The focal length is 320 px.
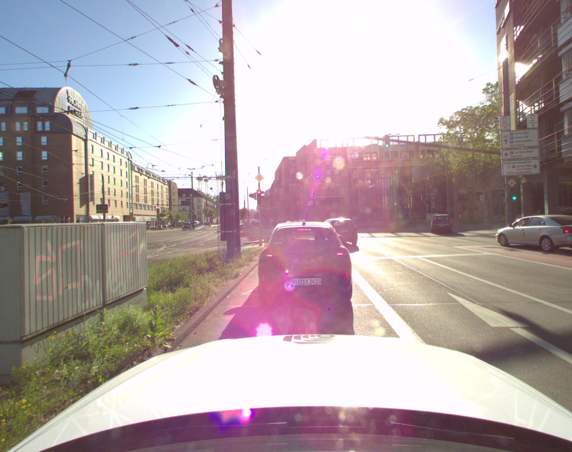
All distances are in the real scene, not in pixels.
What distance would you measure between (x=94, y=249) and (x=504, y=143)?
2299cm

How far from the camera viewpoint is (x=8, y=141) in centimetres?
6183

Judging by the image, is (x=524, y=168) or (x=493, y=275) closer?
(x=493, y=275)

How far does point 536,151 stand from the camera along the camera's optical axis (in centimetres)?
1879

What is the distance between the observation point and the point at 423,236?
913 inches

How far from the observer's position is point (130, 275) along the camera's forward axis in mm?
4986

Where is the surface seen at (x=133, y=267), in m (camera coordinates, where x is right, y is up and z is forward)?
(-2.34, -0.63, 5.08)

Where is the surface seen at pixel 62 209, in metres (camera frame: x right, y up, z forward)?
(-41.89, 3.20, 62.20)

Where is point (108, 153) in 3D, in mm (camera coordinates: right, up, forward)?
(-42225, 17234, 78108)

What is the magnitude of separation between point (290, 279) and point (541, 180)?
1151 inches

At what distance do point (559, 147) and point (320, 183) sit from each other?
55.0 meters

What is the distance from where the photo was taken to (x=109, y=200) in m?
77.9

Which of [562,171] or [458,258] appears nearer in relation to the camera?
[458,258]

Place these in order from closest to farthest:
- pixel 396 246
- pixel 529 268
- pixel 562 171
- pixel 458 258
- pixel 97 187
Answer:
pixel 529 268, pixel 458 258, pixel 396 246, pixel 562 171, pixel 97 187

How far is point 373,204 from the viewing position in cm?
7762

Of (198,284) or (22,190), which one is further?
(22,190)

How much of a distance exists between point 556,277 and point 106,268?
30.4 ft

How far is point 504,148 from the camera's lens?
19.3m

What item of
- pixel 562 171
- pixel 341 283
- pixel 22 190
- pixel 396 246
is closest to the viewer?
pixel 341 283

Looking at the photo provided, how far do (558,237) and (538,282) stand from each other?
6666mm

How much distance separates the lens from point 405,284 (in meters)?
6.92

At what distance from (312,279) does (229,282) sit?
2487mm

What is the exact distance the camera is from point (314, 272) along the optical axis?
17.7 ft
